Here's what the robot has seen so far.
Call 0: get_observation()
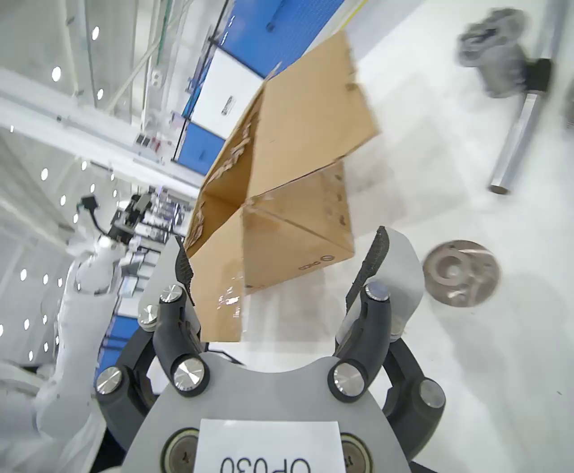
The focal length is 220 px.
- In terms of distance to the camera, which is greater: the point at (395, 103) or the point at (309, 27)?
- Seen from the camera, of the point at (395, 103) and the point at (309, 27) the further one is the point at (309, 27).
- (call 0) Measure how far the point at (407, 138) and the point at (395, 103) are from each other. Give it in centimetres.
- As the crow flies, the point at (407, 138) to the point at (395, 103) is 7.7 centimeters.
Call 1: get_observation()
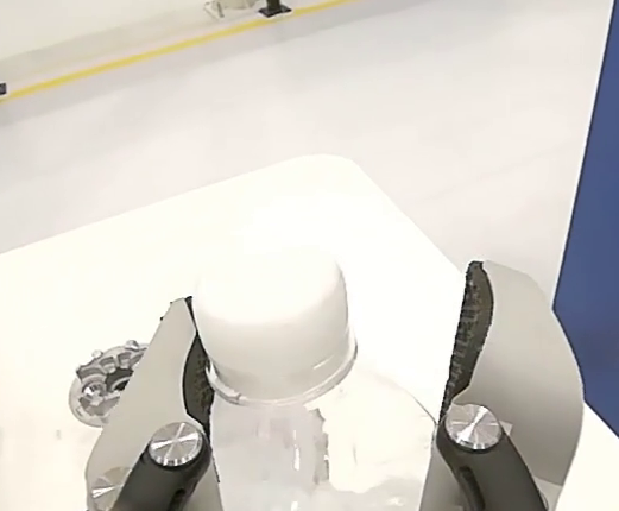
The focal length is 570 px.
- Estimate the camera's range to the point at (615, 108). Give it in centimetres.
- The z-distance from the camera to the point at (615, 108) is 62.8 centimeters.
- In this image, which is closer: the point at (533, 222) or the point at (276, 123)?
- Depth-wise, of the point at (533, 222) and the point at (276, 123), the nearer is the point at (533, 222).
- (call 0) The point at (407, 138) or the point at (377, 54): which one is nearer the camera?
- When the point at (407, 138) and the point at (377, 54) are compared by distance to the camera, the closer is the point at (407, 138).
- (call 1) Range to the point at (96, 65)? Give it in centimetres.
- Seen from the camera, the point at (96, 65) lies at a depth of 277.7 centimeters.
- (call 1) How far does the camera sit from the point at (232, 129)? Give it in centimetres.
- The range from the camera to the point at (232, 129) is 207.3 centimeters.
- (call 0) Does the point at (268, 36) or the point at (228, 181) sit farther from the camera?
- For the point at (268, 36) versus the point at (228, 181), the deeper object is the point at (268, 36).
